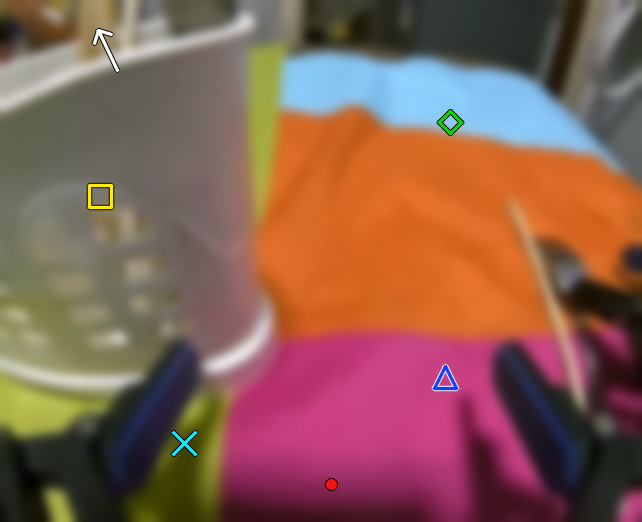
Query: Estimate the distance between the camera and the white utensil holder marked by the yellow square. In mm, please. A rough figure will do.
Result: 70 mm or so.
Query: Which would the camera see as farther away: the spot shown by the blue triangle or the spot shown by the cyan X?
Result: The spot shown by the blue triangle is more distant.
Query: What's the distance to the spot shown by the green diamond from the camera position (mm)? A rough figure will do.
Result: Estimated at 297 mm.
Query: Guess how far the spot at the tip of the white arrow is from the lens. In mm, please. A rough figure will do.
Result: Roughly 87 mm.
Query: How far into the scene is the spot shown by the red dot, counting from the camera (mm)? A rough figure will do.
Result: The camera is 115 mm from the spot shown by the red dot.
